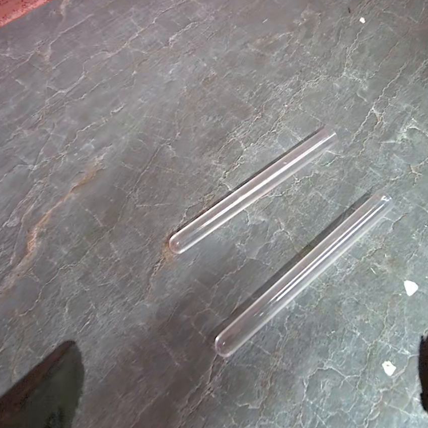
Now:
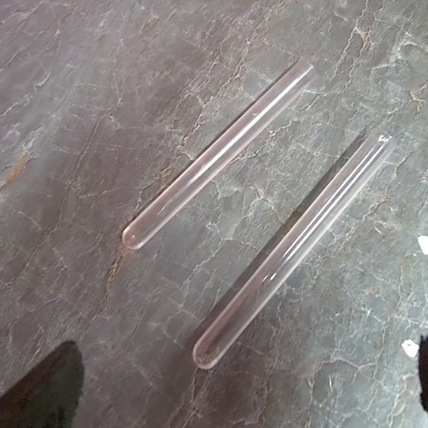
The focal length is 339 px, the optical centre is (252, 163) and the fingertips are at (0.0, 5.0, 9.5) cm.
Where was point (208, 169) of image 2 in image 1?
[243, 200]
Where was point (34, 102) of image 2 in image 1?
[109, 124]
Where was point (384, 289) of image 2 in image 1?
[373, 318]
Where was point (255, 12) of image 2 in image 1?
[294, 83]
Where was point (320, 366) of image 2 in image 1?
[314, 371]
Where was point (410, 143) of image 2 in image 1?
[406, 206]
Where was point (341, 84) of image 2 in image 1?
[356, 151]
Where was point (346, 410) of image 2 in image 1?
[331, 409]
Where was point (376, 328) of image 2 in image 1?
[363, 348]
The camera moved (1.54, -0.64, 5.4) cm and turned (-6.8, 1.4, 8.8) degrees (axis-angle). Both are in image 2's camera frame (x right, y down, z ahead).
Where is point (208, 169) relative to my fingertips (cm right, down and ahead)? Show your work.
Match in image 1: (243, 200)
Lens distortion: small
With the camera's turn undone = (243, 200) rotated by (6.8, -1.4, -8.8) degrees = (237, 161)
Parallax in x = 237 - 208 = 29 px
Pixels from centre = 237 - 252 = -15 px
Depth = (focal length × move right - pixels from centre × move ahead) / parallax = (339 × 1.54 - (-15) × 5.4) / 29 = (522.06 - (-81)) / 29 = 603.06 / 29 = 20.8 cm
Right of the camera = (x - centre x) × depth / focal length = (208 - 252) × 20.8 / 339 = -2.7 cm
Down from the camera = (y - centre y) × depth / focal length = (169 - 163) × 20.8 / 339 = 0.4 cm
Offset = (right, down, depth) - fingertips = (-2.7, 0.4, 20.8) - (0.0, 5.0, 9.5) = (-2.7, -4.6, 11.3) cm
If I closed now, would that point be between the fingertips? no
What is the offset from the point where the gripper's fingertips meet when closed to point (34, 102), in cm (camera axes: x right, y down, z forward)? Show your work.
Match in image 1: (109, 124)
Lens distortion: small
With the camera's turn undone = (109, 124) rotated by (6.8, -1.4, -8.8) degrees = (89, 106)
Parallax in x = 89 - 34 = 55 px
Pixels from centre = 89 - 252 = -163 px
Depth = (focal length × move right - pixels from centre × move ahead) / parallax = (339 × 1.54 - (-163) × 5.4) / 55 = (522.06 - (-880.2)) / 55 = 1402.26 / 55 = 25.5 cm
Right of the camera ≈ -16.4 cm
Down from the camera ≈ -4.3 cm
Offset = (right, down, depth) - fingertips = (-16.4, -4.3, 25.5) - (0.0, 5.0, 9.5) = (-16.4, -9.3, 16.0) cm
If I closed now, would that point be between the fingertips? no
